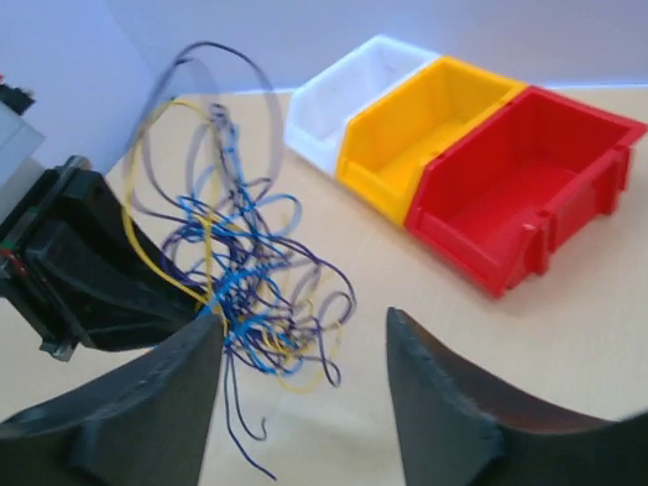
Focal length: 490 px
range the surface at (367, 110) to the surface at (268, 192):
17.3 centimeters
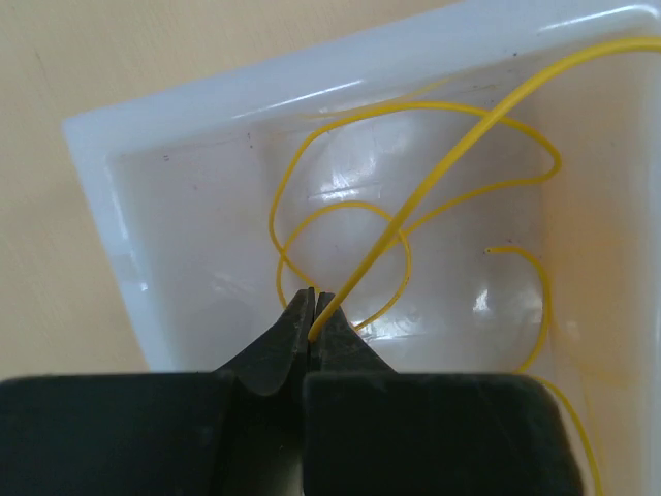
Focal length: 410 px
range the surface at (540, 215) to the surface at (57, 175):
20.9 centimeters
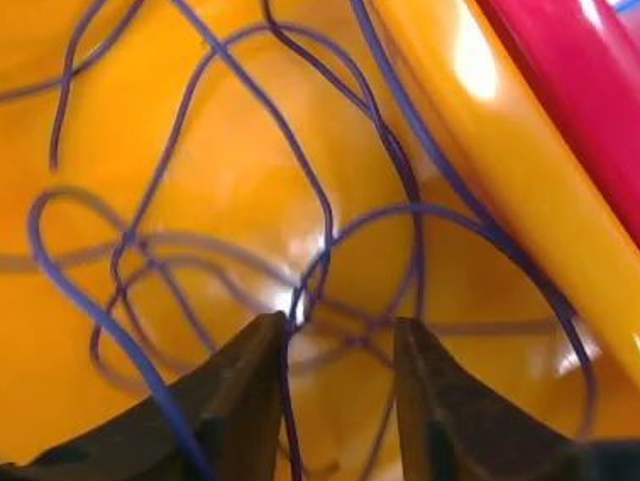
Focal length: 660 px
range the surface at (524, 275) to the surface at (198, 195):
8.5 centimeters
